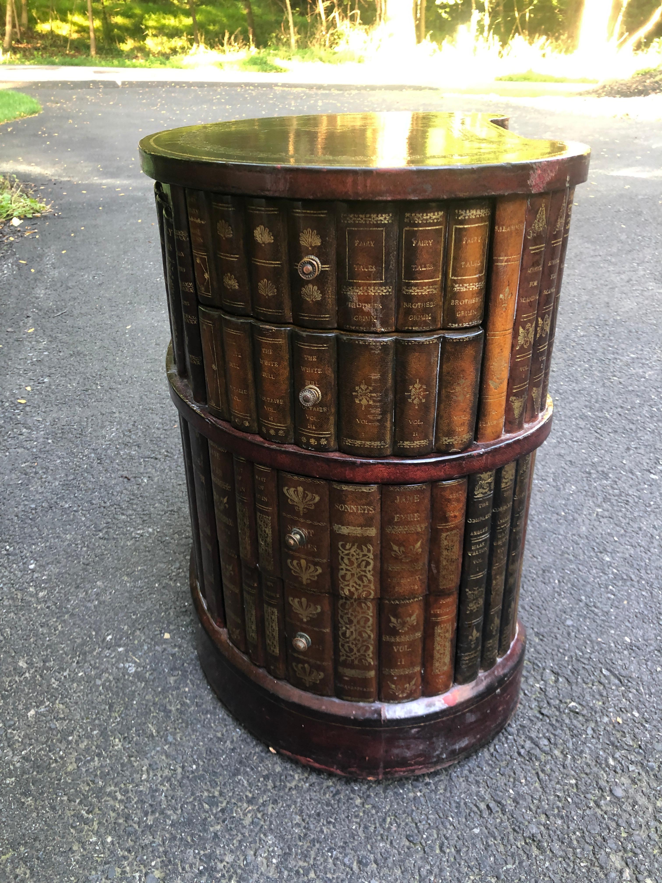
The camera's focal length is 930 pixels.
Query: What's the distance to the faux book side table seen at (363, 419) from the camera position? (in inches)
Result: approx. 35 in
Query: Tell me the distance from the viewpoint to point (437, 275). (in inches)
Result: approx. 33 in
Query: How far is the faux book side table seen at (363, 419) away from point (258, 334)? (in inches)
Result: approx. 5 in
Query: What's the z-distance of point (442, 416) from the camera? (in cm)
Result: approx. 89 cm
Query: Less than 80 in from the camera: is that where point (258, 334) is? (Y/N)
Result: Y
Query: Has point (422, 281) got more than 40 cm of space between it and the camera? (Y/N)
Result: Y
